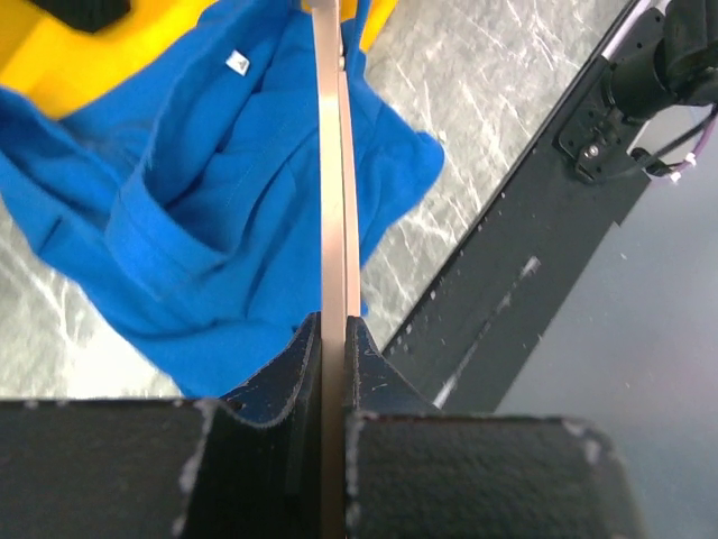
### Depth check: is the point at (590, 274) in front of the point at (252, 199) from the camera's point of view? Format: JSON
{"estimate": false}

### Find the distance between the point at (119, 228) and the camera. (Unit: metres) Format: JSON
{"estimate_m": 0.237}

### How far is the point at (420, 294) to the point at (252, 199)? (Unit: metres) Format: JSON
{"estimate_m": 0.181}

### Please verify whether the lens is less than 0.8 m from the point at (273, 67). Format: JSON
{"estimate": true}

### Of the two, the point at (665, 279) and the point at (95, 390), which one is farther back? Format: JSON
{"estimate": "point at (665, 279)"}

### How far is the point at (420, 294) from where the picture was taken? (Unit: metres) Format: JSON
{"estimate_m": 0.406}

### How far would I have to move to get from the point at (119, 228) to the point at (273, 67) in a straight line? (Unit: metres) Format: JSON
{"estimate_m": 0.182}

